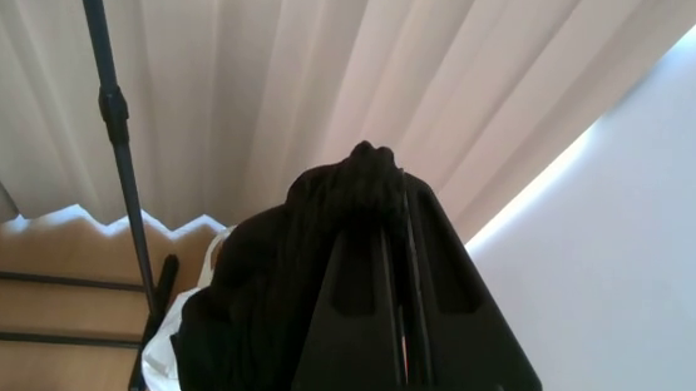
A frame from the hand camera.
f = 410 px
Prompt: Need depth of the surface at [563, 204] from the camera. [inches] Just the number.
Response: 40.7

Prompt: What's the camera's distance to the surface at [201, 222] in inches? Just the number.
Response: 55.0

Prompt: Find the distance between the surface at [631, 64] and the camera. [inches] Just the number.
Response: 32.4

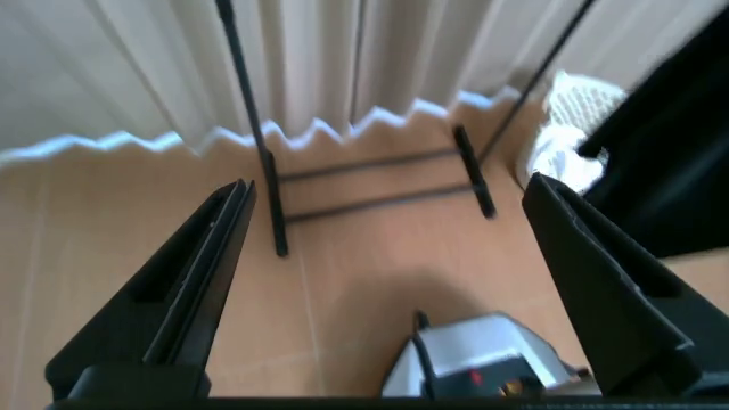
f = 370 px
Prompt: Need depth of the surface at [524, 142] from the camera. [inches] Just the number.
Response: 60.0

Prompt: What's the camera's distance to the surface at [570, 27] in inches? Just the number.
Response: 33.3

Prompt: Find the distance between the surface at [404, 122] and the camera. [inches] Just the number.
Response: 60.0

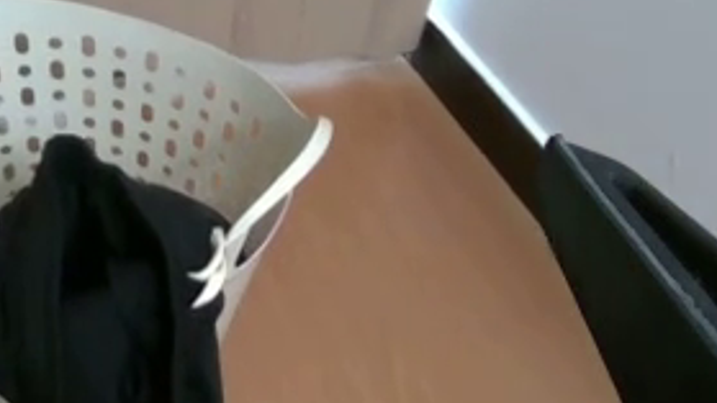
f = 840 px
Prompt: Need depth of the surface at [438, 96] from the camera. [inches] Just the number.
Response: 53.7

Prompt: What's the camera's distance to the surface at [561, 83] in inches? Just the number.
Response: 44.9

Prompt: Find the distance between the surface at [535, 317] and the camera. [inches] Just the number.
Response: 43.0

